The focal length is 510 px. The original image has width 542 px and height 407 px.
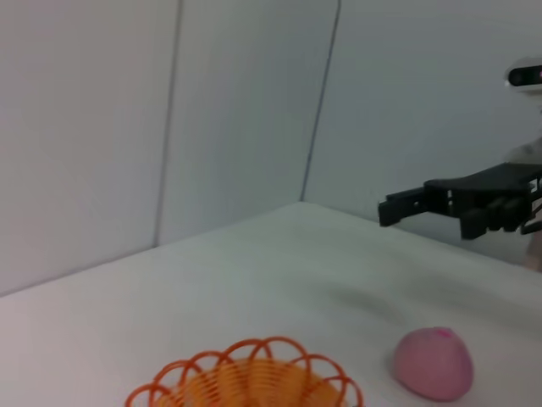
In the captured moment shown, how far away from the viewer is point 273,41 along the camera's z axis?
0.696 metres

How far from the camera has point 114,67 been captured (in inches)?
19.29

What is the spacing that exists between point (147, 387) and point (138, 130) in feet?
0.990

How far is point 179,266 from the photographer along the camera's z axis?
0.578 m

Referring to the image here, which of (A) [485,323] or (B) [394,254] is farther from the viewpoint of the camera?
(B) [394,254]

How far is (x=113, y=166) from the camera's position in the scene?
0.523 meters

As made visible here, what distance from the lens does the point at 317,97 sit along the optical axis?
2.794 feet

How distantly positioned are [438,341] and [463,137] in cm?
44.9

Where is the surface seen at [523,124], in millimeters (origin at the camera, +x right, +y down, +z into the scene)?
(366, -116, 737)

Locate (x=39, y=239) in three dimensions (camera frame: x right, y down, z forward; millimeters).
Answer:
(-207, 31, 477)

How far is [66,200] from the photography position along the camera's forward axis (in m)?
0.489

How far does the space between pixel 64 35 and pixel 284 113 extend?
39.0 centimetres

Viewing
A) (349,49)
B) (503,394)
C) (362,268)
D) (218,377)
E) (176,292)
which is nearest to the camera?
(218,377)

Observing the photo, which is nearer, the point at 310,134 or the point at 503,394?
the point at 503,394

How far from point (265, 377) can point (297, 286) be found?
215 mm

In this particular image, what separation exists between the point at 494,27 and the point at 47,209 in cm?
63.1

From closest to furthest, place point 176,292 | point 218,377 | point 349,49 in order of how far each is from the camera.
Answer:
1. point 218,377
2. point 176,292
3. point 349,49

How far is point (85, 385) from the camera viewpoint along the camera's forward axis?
14.51 inches

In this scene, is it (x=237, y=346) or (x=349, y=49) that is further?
(x=349, y=49)

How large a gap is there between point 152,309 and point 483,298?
1.314ft

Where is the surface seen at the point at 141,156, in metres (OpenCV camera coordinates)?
(-0.132, -0.053, 0.552)

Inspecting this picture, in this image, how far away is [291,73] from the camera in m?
0.760

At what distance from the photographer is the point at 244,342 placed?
0.372 meters
